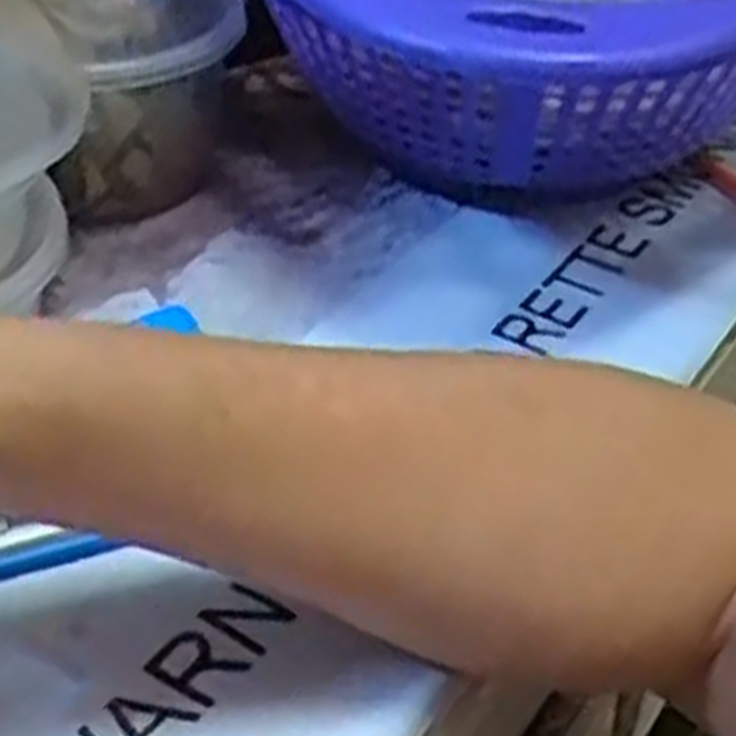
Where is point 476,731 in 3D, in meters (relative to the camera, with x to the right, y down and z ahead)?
(0.029, 0.097, 0.348)

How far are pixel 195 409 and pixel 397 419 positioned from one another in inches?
1.91

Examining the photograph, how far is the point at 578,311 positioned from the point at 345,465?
0.195 meters

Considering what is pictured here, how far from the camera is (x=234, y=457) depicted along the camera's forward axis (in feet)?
0.862

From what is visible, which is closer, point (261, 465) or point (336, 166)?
point (261, 465)

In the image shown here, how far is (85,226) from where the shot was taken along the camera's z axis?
468 mm

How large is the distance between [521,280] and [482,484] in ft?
0.621

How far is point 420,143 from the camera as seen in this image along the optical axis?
46.8cm

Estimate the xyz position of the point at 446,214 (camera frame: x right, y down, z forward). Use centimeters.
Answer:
(2.9, -5.7, 49.6)

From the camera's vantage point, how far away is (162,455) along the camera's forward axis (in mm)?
255

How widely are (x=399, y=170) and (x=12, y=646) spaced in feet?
0.857

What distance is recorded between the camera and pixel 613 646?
0.302m

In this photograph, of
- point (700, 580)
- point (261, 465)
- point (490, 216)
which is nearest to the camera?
point (261, 465)

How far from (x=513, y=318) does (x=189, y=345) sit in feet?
0.647

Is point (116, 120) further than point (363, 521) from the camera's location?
Yes

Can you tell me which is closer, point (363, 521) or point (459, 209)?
point (363, 521)

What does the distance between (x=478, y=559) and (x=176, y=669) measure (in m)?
0.083

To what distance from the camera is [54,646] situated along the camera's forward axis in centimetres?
31.7

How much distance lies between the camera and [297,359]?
0.282 meters

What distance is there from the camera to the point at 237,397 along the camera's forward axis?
10.49 inches

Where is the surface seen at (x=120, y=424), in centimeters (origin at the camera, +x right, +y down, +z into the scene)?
(-4.7, 1.1, 24.8)

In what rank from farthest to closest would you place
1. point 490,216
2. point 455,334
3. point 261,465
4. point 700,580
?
1. point 490,216
2. point 455,334
3. point 700,580
4. point 261,465

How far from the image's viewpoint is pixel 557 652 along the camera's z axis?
11.85 inches
